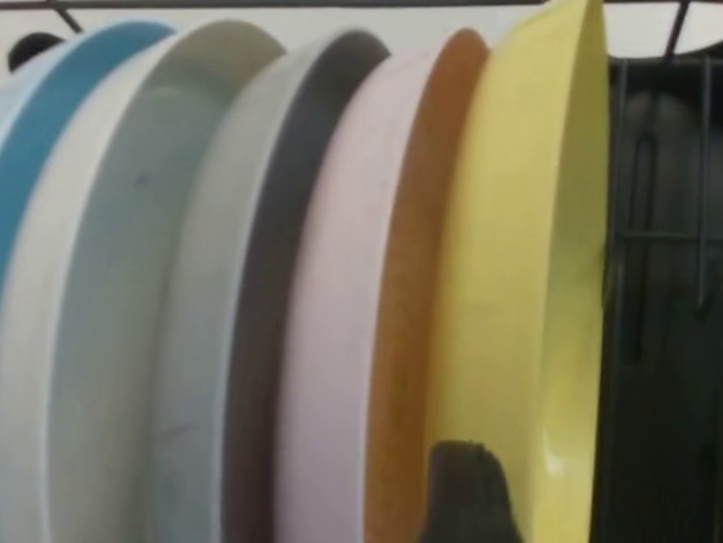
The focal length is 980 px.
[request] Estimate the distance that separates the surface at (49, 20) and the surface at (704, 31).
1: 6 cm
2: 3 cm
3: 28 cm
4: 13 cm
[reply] 3
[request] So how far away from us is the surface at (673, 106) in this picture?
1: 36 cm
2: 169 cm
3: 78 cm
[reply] 1
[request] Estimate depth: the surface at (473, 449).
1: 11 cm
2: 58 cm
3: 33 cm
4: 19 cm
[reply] 1
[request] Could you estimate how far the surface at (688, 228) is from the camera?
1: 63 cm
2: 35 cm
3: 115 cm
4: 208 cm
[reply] 2
